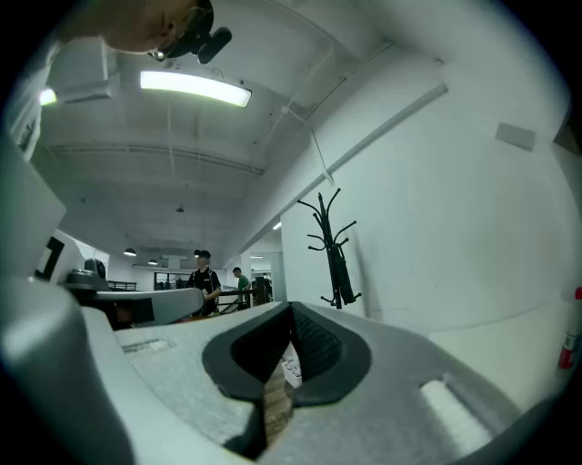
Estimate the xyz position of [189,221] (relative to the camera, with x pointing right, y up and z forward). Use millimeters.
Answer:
(-4139, 411, 4811)

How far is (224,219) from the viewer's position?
524.5cm

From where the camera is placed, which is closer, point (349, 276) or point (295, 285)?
point (349, 276)

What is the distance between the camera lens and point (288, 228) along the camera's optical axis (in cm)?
201.5

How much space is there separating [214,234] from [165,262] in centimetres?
292.2

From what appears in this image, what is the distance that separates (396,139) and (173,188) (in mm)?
4868

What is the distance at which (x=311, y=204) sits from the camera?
1612mm

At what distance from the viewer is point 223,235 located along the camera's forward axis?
6.05m

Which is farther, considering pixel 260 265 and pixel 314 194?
pixel 260 265

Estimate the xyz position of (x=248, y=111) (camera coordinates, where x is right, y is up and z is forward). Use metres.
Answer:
(-0.684, 1.910, 1.716)

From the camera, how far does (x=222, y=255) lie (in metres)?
6.28

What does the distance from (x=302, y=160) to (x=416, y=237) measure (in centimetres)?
162.1

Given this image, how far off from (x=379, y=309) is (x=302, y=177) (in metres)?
1.64

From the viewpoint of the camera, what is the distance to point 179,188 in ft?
10.57

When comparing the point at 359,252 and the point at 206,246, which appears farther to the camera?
the point at 206,246

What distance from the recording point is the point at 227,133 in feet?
6.77

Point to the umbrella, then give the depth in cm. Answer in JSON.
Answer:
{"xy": [343, 273], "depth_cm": 74.4}

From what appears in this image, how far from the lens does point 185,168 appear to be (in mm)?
2628
